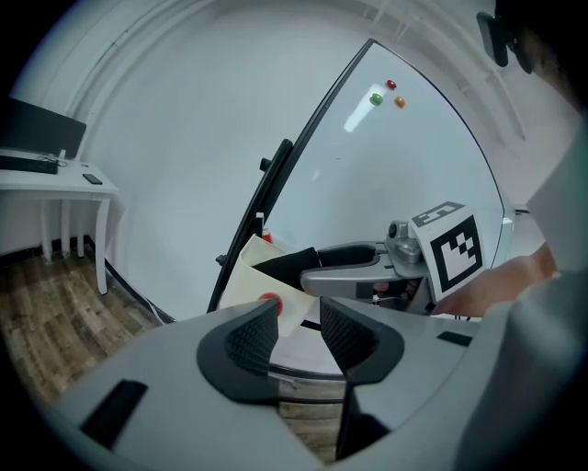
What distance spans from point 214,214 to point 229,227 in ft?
0.13

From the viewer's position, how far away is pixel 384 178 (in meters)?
0.25

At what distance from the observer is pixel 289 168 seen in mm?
241

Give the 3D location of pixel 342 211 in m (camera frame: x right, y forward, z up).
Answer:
(0.089, 0.257, 0.041)

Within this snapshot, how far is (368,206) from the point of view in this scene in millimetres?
258

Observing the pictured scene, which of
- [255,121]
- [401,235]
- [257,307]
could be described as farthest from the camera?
[255,121]

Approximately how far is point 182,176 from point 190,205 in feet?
0.23

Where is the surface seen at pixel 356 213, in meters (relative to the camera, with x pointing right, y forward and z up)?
(0.119, 0.259, 0.037)

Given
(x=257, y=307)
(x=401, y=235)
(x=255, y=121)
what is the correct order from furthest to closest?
(x=255, y=121), (x=401, y=235), (x=257, y=307)

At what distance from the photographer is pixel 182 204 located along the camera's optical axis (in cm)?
24.2

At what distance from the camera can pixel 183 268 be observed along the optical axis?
0.26 meters

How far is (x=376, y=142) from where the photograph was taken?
24.1 centimetres

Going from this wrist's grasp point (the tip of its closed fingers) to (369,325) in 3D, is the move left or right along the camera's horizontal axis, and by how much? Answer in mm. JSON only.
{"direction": "right", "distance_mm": 32}

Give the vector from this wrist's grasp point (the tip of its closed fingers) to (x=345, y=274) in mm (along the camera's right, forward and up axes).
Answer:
(42, 21, 11)

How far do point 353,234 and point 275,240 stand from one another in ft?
0.51

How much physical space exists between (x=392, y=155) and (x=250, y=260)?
1.150 ft

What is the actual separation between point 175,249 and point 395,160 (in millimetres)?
531

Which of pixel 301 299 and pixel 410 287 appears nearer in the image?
pixel 410 287

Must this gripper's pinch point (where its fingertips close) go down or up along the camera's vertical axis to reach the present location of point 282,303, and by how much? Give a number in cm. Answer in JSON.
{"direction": "down", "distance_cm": 3.8}

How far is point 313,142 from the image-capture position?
0.777 feet

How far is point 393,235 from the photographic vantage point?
5.89 inches

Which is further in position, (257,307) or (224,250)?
(224,250)

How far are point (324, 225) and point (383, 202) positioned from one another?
0.14m

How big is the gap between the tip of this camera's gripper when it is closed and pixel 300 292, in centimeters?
6.2

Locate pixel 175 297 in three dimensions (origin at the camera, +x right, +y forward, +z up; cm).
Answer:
(-31.4, 27.3, -17.0)

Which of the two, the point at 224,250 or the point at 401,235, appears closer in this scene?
the point at 401,235

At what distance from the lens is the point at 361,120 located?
9.18 inches
